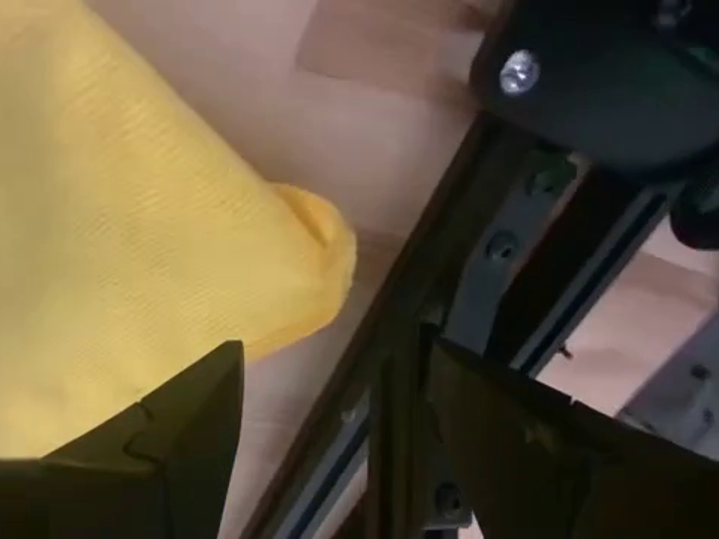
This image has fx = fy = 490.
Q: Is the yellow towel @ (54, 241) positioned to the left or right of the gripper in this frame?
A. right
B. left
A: B.
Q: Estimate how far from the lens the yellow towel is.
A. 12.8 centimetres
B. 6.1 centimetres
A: A.
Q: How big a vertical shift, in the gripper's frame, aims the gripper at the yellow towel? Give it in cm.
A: Up: 1.8 centimetres
